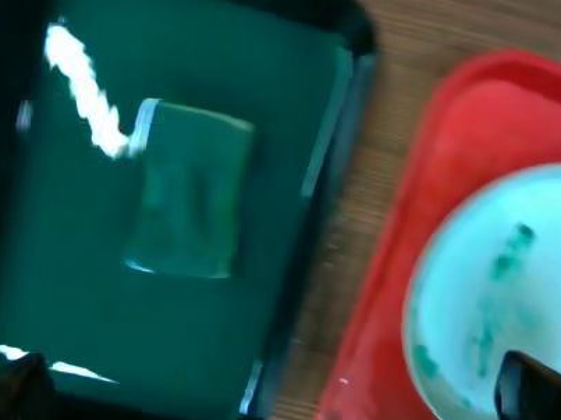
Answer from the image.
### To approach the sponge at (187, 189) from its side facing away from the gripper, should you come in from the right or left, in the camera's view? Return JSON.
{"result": "left"}

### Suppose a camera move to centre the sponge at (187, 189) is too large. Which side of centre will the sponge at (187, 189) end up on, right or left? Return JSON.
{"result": "right"}

